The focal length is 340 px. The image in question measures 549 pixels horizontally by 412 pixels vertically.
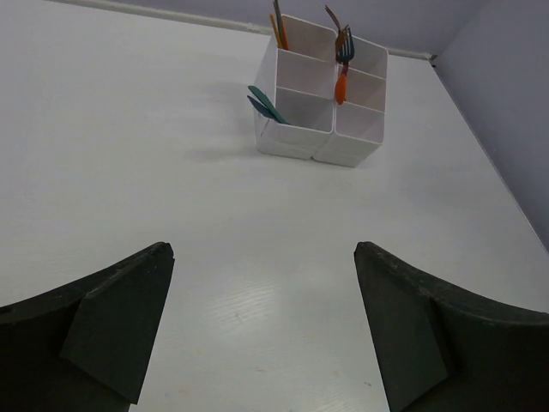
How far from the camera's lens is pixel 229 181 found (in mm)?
471

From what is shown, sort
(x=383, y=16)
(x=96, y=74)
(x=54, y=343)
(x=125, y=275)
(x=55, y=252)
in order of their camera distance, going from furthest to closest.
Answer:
(x=383, y=16)
(x=96, y=74)
(x=55, y=252)
(x=125, y=275)
(x=54, y=343)

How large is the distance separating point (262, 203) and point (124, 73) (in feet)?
0.915

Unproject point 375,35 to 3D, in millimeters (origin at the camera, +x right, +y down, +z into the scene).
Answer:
(235, -418, 795)

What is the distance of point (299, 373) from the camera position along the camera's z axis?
0.388 meters

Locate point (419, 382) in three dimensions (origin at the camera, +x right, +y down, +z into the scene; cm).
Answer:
(3.7, 4.5, 8.6)

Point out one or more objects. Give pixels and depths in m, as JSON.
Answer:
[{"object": "orange utensil", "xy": [340, 85], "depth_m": 0.465}, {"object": "white container block", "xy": [296, 142], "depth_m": 0.498}, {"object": "bare tabletop", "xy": [129, 172], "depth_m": 0.421}]

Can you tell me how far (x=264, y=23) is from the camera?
679 mm

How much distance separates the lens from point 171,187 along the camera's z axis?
1.421ft

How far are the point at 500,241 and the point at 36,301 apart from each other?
0.744 metres

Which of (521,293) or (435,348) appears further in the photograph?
(521,293)

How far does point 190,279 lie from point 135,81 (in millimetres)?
304

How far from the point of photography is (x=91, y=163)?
0.407 m

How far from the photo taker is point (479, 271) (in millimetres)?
580

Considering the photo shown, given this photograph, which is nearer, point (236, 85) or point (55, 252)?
point (55, 252)

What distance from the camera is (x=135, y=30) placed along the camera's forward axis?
53.2 centimetres

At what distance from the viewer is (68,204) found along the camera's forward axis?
376 mm

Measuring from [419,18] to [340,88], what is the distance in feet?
1.613
